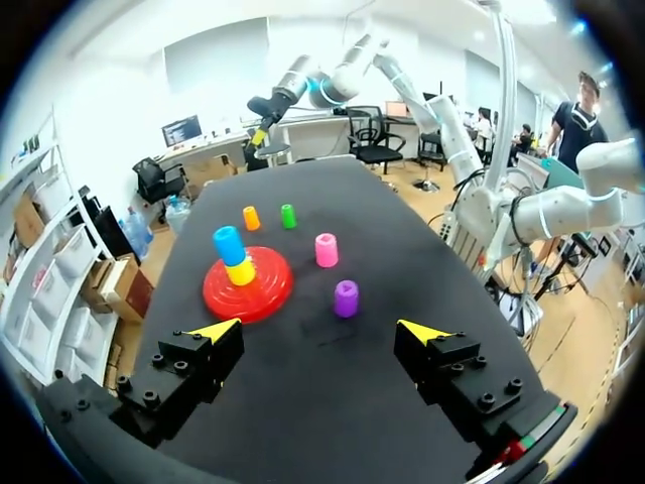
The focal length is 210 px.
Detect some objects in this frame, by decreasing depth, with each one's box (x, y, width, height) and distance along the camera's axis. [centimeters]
computer monitor: [386, 102, 22, 15], 243.3 cm
black office chair: [347, 106, 59, 68], 227.5 cm
computer monitor: [162, 115, 41, 32], 195.6 cm
cardboard box: [183, 154, 54, 44], 195.6 cm
plastic water bottle: [166, 196, 24, 39], 162.5 cm
orange cylinder: [243, 206, 18, 25], 52.0 cm
green cylinder: [281, 204, 16, 25], 50.6 cm
pink cylinder: [315, 233, 24, 35], 38.4 cm
red round base: [203, 247, 90, 77], 35.3 cm
yellow cylinder: [225, 256, 31, 30], 34.1 cm
blue cylinder: [213, 226, 33, 41], 30.1 cm
purple cylinder: [335, 280, 24, 38], 29.9 cm

